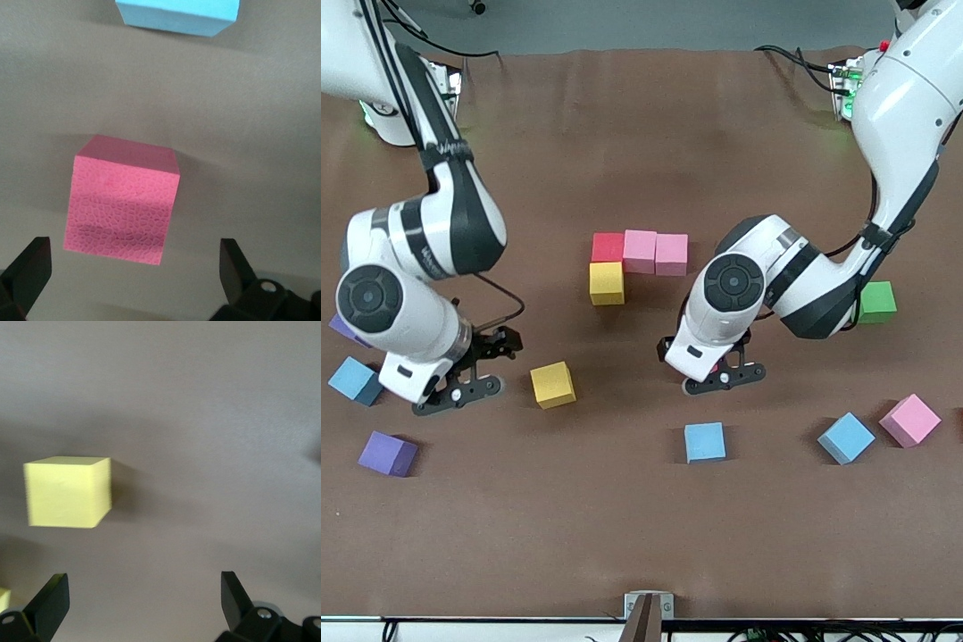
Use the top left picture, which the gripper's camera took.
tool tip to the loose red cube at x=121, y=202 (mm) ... 31
